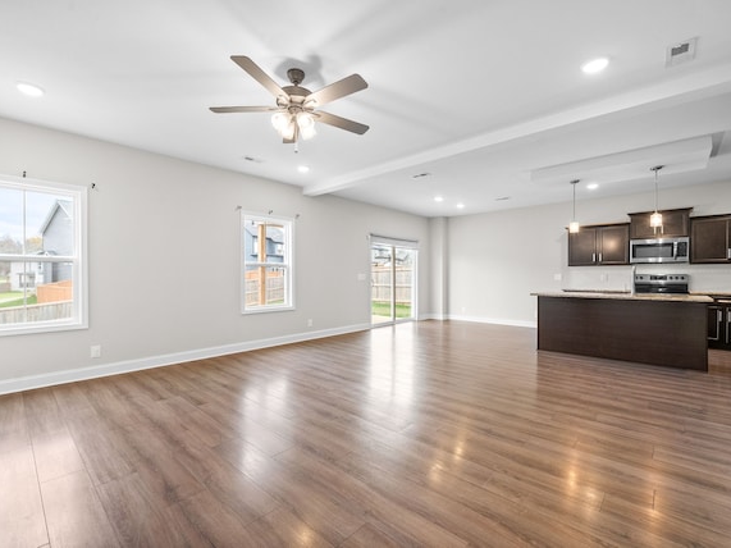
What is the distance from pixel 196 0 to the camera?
6.58 ft

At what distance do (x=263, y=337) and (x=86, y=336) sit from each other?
2.33 meters

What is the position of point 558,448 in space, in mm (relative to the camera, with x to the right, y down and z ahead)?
(1341, 1214, 2347)

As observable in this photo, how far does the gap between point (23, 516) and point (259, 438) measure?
48.7 inches

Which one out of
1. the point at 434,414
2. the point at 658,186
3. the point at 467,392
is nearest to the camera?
the point at 434,414

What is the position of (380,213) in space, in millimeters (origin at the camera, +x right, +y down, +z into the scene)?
(356, -1424, 7907)

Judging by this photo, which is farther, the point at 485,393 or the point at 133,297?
the point at 133,297

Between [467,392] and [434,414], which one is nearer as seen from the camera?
[434,414]

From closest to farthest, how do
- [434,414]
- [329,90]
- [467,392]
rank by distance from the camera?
[329,90], [434,414], [467,392]

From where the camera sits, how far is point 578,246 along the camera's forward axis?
7.02 m

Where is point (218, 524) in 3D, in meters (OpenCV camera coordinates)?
(-0.72, 1.23, 1.65)

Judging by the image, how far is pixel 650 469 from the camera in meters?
2.10

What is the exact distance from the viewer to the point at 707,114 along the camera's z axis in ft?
11.0

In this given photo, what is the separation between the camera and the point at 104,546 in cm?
152

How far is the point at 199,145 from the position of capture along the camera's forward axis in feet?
13.8

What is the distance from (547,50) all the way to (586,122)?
1.12 m

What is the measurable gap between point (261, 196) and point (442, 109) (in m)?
3.42

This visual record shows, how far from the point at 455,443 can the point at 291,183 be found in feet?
16.3

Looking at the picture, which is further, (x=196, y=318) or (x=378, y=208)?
(x=378, y=208)

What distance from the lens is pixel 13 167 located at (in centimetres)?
353

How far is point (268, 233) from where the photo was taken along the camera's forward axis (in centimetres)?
590

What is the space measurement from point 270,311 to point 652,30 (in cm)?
545

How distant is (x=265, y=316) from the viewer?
5.69 metres
